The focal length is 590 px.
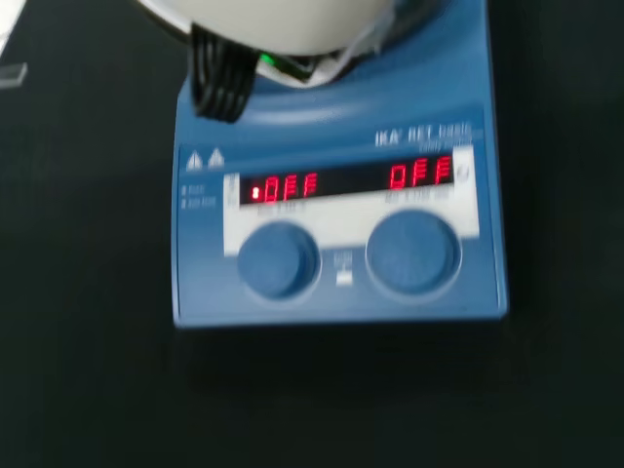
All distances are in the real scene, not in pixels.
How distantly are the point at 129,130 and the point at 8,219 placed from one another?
0.327 ft

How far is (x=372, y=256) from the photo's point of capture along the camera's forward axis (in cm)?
25.9

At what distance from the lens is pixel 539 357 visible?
0.851 ft

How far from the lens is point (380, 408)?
0.888 ft

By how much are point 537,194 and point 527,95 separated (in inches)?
2.36

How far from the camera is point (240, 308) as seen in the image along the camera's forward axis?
0.918ft

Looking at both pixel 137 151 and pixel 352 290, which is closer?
pixel 352 290

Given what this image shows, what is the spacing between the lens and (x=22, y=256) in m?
0.38

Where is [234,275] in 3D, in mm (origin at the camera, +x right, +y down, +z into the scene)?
(-38, 19, 284)

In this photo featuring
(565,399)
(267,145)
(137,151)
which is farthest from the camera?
(137,151)

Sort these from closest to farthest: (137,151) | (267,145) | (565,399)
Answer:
(565,399) < (267,145) < (137,151)

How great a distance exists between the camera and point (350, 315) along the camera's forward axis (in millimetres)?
262

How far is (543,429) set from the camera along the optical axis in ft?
0.81

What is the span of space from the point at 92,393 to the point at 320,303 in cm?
14.3

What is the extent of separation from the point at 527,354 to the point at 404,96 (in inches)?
5.07

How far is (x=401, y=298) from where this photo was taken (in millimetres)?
254

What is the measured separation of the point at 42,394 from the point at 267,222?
0.16 metres

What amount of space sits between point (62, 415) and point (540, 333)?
24.5 cm

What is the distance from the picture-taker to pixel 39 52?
488 millimetres

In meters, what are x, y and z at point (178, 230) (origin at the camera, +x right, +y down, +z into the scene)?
(-0.069, -0.002, 0.301)

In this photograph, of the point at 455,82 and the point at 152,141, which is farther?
the point at 152,141

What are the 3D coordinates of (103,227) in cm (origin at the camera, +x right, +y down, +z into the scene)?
(-13.1, -0.5, 37.2)

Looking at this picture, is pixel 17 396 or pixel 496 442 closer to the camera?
pixel 496 442
